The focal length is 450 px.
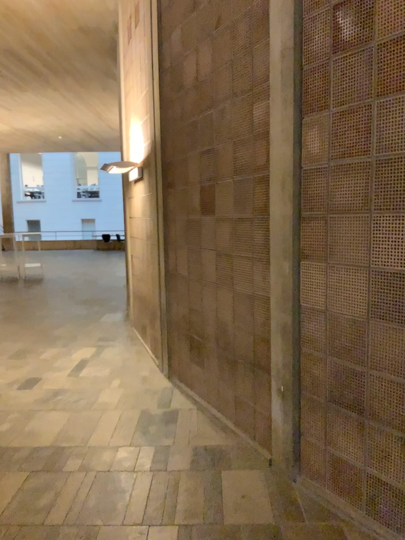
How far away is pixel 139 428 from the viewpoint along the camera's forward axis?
3.35 meters

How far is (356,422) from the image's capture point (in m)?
2.26

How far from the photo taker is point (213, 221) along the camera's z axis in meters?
3.34

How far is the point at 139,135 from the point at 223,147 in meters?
1.83

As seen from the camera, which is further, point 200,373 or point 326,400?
point 200,373

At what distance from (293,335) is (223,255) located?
885mm

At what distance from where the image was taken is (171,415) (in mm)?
3553

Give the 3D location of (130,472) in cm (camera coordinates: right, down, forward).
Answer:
(-45, 125, 278)

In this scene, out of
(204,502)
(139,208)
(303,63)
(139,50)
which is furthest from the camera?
(139,208)

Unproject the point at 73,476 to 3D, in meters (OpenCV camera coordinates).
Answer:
(-0.79, 1.26, 2.74)

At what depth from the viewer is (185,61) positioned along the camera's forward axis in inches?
140

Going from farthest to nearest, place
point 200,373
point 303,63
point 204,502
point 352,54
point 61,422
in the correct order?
point 200,373, point 61,422, point 204,502, point 303,63, point 352,54

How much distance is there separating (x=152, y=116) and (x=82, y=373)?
2604mm

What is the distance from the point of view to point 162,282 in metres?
4.36

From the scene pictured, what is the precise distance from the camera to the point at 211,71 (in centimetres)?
320

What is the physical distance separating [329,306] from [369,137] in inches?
33.5

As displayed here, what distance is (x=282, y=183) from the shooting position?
252cm

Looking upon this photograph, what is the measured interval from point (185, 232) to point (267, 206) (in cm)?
126

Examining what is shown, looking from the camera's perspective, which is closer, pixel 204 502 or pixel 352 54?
pixel 352 54

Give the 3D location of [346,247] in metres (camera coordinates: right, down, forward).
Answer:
(0.70, -0.11, 2.23)

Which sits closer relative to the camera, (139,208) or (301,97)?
(301,97)

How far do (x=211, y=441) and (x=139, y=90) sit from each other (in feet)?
11.1

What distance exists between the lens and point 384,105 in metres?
2.00
